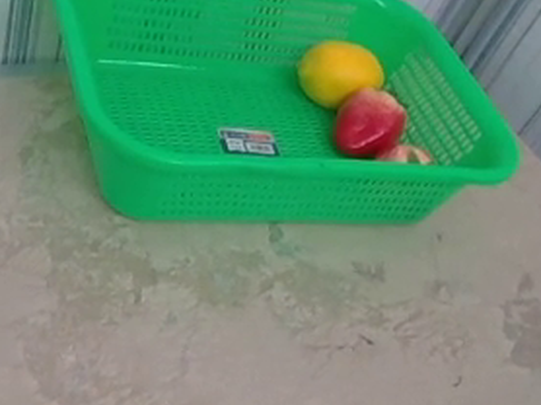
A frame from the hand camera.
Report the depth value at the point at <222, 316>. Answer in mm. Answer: 550
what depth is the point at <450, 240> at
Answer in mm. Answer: 716
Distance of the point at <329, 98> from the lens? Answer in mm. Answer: 757
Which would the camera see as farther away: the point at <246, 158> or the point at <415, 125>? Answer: point at <415, 125>
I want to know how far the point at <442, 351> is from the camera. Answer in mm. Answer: 609
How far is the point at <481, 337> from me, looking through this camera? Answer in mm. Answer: 637
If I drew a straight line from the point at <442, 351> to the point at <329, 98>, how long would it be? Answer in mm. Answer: 274
